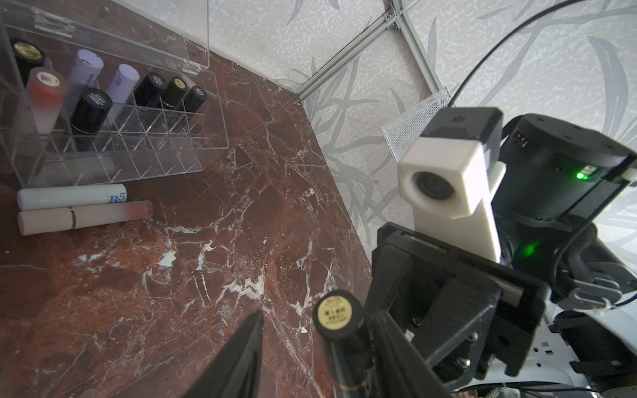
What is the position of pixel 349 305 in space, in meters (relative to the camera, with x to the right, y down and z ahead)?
(0.012, 0.037, 0.082)

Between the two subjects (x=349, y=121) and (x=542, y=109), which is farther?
(x=349, y=121)

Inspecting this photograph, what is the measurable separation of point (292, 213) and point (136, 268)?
29.8 cm

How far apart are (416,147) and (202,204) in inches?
12.11

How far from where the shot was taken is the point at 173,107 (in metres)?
0.287

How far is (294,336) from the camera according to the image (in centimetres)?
36.7

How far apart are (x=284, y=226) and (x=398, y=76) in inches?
22.60

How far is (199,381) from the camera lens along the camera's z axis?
61 millimetres

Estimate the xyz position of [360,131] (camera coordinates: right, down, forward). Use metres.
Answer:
(0.150, -0.217, 0.776)

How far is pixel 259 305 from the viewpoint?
33.7 cm

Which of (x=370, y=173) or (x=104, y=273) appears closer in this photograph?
(x=104, y=273)

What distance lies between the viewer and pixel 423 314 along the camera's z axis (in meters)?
0.158

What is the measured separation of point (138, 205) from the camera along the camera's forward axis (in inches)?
9.60

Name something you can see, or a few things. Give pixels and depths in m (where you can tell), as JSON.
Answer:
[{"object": "pale pink tube", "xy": [69, 222], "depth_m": 0.194}, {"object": "white tube", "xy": [72, 199], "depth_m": 0.201}, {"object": "organizer", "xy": [137, 161]}, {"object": "desk", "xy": [172, 275], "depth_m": 0.258}]

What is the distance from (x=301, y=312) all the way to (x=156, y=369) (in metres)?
0.228

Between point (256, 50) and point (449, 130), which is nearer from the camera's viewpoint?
point (449, 130)

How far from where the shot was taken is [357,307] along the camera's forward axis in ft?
0.264

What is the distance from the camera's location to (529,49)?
0.557 meters
